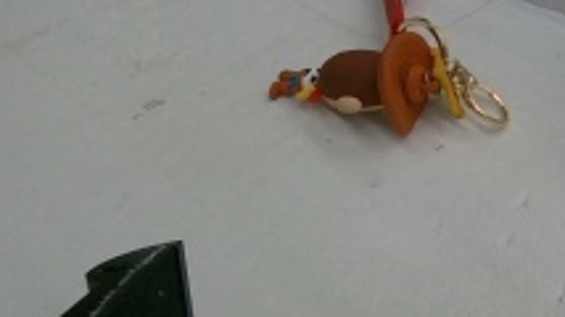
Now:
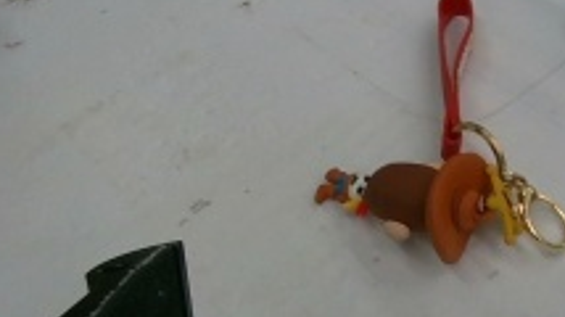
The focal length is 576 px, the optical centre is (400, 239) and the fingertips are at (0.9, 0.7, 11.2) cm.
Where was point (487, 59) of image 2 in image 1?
out of view
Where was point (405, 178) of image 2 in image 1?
[355, 61]
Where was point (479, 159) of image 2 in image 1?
[422, 41]
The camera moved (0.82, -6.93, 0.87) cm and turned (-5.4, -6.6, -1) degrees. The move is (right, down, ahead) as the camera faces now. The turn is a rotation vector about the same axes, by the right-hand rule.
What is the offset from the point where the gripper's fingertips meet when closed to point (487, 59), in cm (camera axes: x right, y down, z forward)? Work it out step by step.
In image 1: out of view, so can't triangulate
Depth ≈ 27.8 cm
Right of the camera = (x - centre x) × depth / focal length = (487 - 400) × 27.8 / 576 = 4.2 cm
Down from the camera = (y - centre y) × depth / focal length = (59 - 239) × 27.8 / 576 = -8.7 cm
From the fingertips = (right, down, depth) - fingertips = (4.2, -8.7, 27.8) - (0.9, 0.7, 11.2) = (3.3, -9.4, 16.6) cm
Is that point where the fingertips would close? no
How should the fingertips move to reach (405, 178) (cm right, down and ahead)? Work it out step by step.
In image 1: (355, 61)
Lens distortion: small
Without the rotation = (355, 61) rotated by (5.4, 6.6, 1) degrees = (425, 0)
Shift in y = 0 - 178 = -178 px
Pixels from centre = 0 - 239 = -239 px
Depth = (focal length × move down - pixels from centre × move ahead) / shift = (576 × (-6.93) - (-239) × 0.87) / (-178) = (-3991.68 - (-207.93)) / (-178) = -3783.75 / (-178) = 21.3 cm
Right of the camera = (x - centre x) × depth / focal length = (405 - 400) × 21.3 / 576 = 0.2 cm
Down from the camera = (y - centre y) × depth / focal length = (178 - 239) × 21.3 / 576 = -2.3 cm
From the fingertips = (right, down, depth) - fingertips = (0.2, -2.3, 21.3) - (0.9, 0.7, 11.2) = (-0.7, -3.0, 10.1) cm
Is that point where the fingertips would close? no
